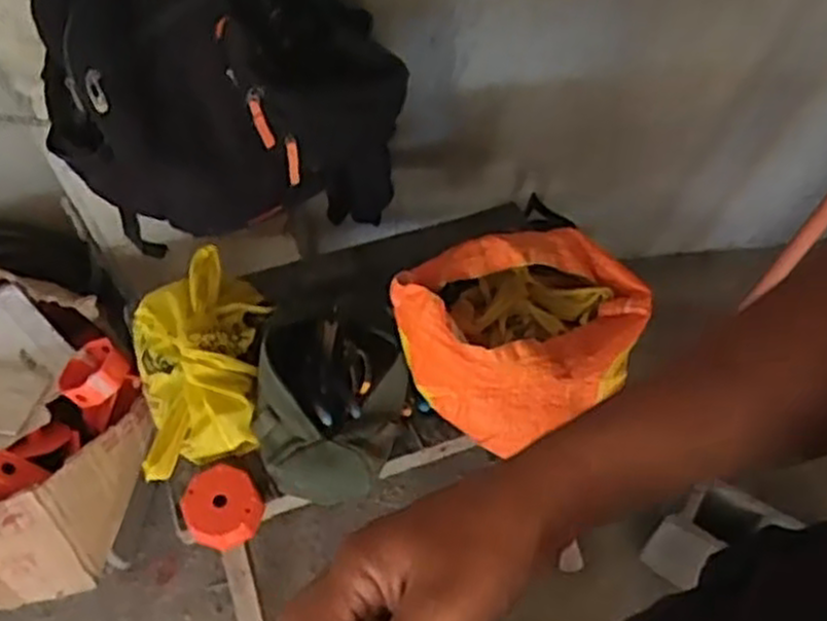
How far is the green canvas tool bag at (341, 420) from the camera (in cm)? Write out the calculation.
Opposite edges: (331, 312), (331, 505)
Physical size ~ 27.8 cm
Size in the image = 505 - 312 = 193 px
Focal length ~ 810 px
Depth = focal length * physical size / size in the image = 810 * 27.8 / 193 = 116.7 cm
